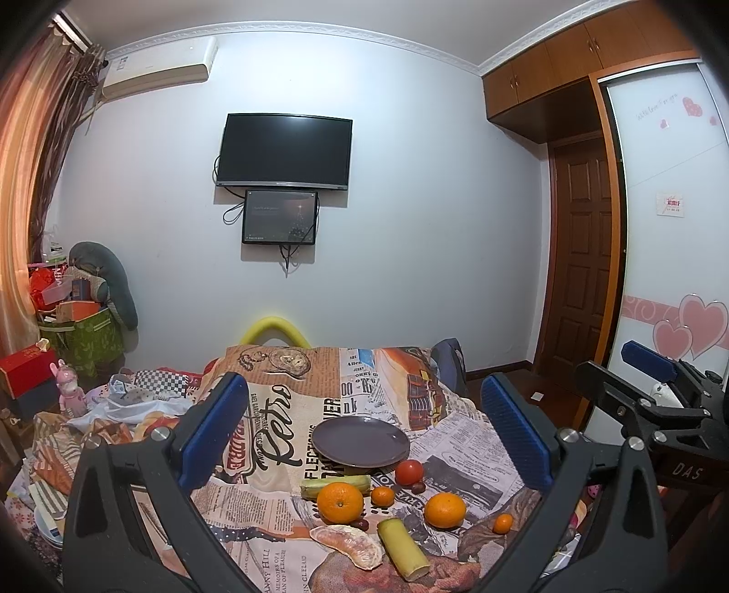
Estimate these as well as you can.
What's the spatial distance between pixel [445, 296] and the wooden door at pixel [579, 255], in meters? 1.16 m.
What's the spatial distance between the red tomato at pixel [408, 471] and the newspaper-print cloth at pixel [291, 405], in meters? 0.34 m.
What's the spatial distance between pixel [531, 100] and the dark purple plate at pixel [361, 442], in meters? 2.02 m.
